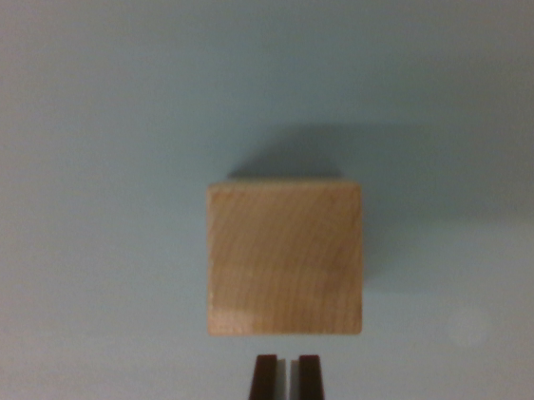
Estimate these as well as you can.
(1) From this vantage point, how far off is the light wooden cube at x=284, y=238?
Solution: approx. 6 inches
